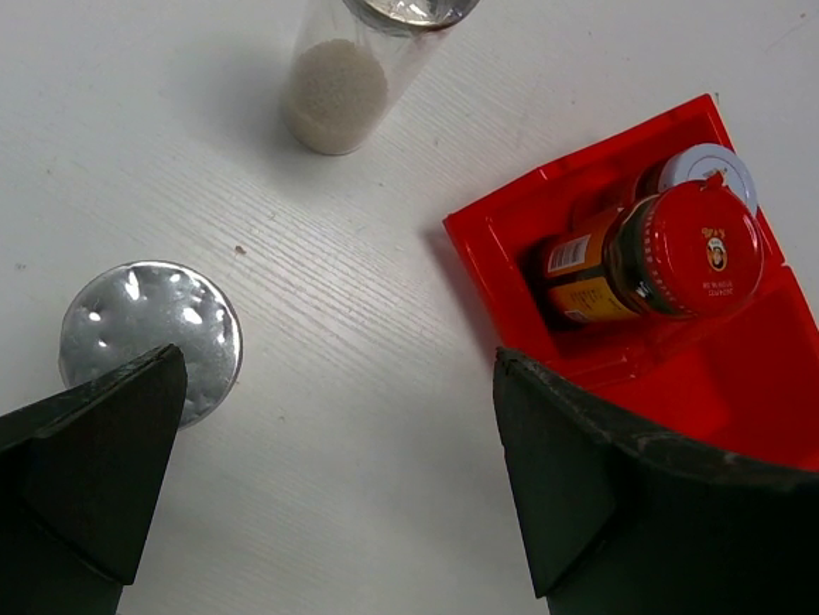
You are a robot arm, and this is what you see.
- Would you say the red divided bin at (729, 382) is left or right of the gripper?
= right
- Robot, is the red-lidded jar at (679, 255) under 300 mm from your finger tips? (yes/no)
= yes
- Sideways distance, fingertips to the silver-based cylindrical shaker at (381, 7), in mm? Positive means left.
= -14
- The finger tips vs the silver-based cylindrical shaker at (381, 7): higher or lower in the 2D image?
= lower
